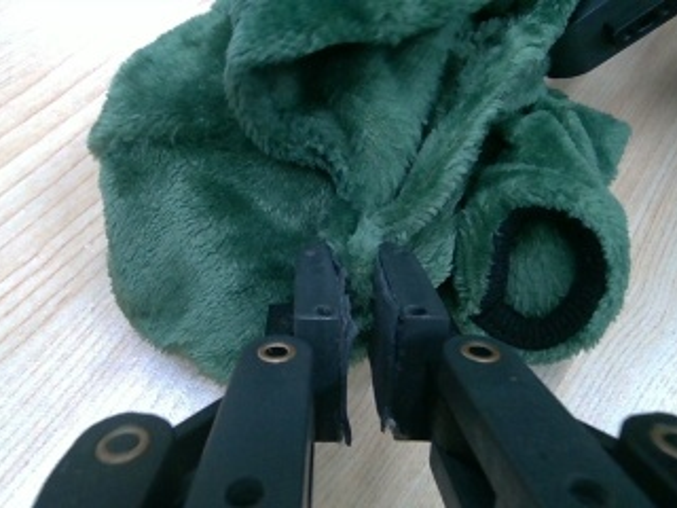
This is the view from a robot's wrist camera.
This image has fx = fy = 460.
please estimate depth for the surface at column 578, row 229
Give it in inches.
Approximately 4 inches.
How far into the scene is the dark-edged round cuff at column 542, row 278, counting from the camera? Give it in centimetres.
11 centimetres, roughly.
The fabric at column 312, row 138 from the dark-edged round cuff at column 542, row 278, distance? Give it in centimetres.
Roughly 6 centimetres in a straight line.
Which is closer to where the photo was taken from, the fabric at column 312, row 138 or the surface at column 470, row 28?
Should be the fabric at column 312, row 138.
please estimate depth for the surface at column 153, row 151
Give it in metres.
Roughly 0.09 metres.
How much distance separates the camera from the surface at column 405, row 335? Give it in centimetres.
About 8 centimetres from the camera.
